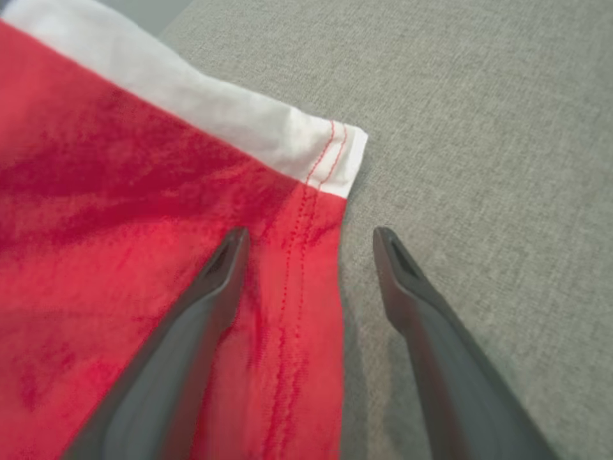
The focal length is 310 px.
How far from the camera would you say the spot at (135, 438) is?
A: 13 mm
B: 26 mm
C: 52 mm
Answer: C
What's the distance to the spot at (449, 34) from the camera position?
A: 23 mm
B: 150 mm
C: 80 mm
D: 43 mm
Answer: B
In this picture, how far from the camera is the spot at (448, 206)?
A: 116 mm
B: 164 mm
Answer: A
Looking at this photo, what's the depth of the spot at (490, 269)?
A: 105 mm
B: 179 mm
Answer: A
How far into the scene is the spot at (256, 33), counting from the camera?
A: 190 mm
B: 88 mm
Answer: A
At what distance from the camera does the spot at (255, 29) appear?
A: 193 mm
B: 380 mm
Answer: A
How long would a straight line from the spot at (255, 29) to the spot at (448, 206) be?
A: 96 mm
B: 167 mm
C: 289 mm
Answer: B
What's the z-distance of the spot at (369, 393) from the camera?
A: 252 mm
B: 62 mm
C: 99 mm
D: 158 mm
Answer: C
